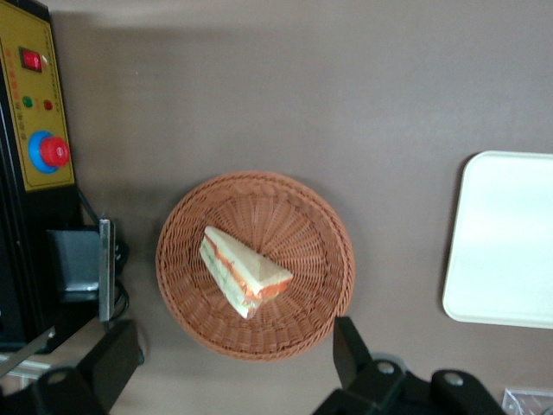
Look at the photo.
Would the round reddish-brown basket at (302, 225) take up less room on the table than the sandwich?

no

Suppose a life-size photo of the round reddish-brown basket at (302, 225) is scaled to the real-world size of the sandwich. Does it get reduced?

yes

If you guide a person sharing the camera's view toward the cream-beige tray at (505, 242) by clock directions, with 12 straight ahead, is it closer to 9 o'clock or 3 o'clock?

3 o'clock

